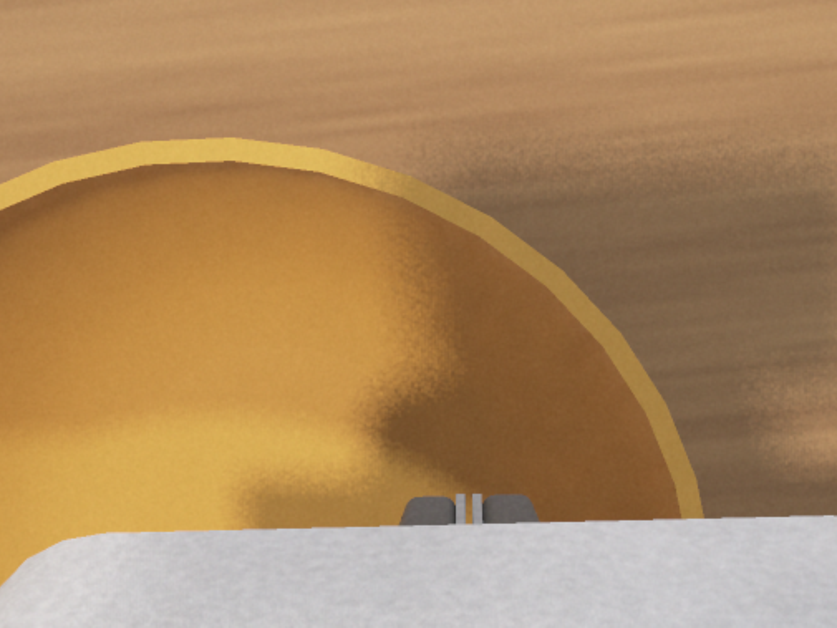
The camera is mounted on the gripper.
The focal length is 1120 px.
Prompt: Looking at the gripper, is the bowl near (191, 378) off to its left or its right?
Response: left

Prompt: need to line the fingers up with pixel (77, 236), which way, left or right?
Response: left

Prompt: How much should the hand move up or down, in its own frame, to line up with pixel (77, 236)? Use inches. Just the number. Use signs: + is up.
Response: 1

